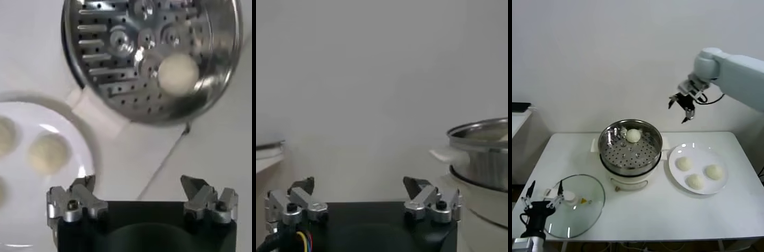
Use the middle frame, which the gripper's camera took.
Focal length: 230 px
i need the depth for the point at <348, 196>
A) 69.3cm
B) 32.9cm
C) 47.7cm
A
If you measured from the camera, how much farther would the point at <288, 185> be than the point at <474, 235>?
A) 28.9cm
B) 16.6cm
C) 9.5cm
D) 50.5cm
A
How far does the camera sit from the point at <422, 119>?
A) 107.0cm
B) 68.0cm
B
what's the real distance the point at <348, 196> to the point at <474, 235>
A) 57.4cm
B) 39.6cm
B
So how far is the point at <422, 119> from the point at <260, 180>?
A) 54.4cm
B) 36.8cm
A
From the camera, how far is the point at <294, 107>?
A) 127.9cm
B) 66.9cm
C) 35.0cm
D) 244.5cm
B
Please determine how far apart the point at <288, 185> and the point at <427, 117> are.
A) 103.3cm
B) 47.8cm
B
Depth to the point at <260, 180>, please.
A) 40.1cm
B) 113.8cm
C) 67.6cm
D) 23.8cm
C
